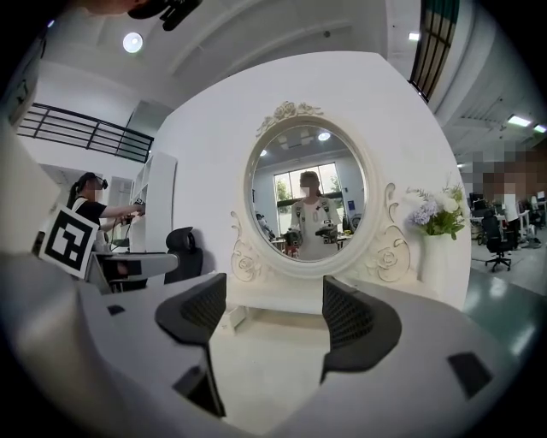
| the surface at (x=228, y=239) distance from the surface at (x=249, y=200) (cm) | 25.8 |
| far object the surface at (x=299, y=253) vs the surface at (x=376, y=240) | surface at (x=299, y=253) |
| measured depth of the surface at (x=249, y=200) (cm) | 54.0 |
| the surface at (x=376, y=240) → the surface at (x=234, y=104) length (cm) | 108.6 |
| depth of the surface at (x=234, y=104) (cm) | 70.5 |
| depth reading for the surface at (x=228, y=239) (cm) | 64.8 |
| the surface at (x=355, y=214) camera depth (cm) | 38.9 |
